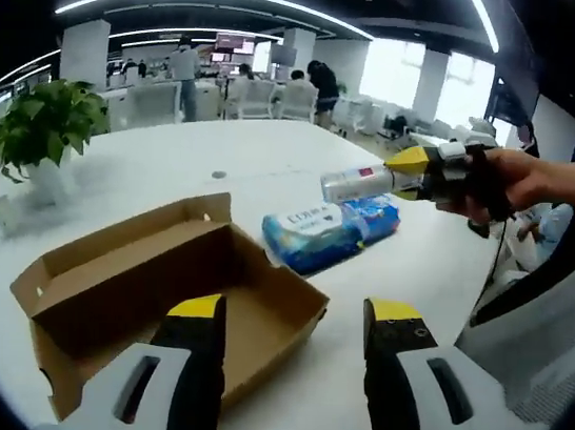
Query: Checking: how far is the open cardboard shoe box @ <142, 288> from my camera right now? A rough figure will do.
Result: 0.2 m.
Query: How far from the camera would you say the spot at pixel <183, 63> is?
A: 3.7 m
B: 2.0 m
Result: B
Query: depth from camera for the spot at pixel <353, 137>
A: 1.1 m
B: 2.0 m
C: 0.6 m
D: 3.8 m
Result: D
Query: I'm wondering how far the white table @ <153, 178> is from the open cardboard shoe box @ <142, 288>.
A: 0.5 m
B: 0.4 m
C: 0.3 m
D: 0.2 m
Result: B
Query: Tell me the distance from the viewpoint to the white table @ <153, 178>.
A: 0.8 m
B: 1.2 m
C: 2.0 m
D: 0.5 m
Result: D
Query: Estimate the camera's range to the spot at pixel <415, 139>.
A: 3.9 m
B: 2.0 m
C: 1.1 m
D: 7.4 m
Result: B
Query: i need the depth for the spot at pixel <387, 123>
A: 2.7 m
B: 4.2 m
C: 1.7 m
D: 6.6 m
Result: B
